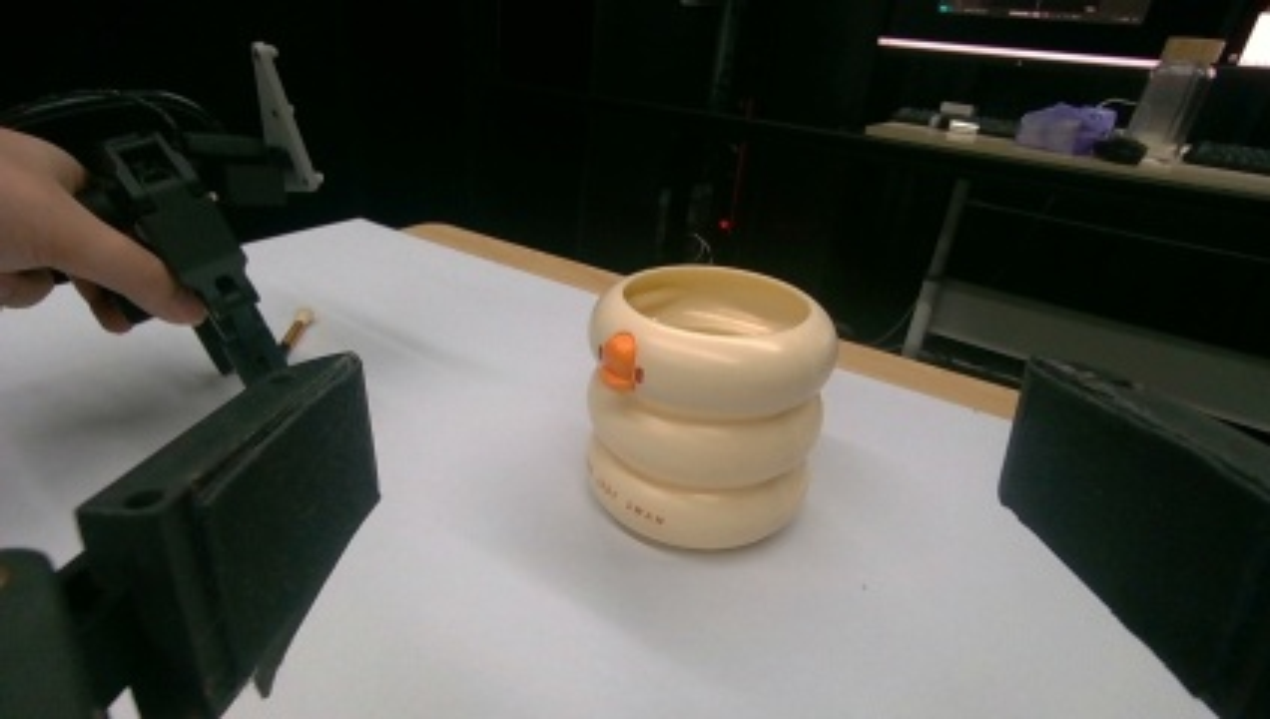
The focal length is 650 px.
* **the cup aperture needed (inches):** 3.8
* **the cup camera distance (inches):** 9.4
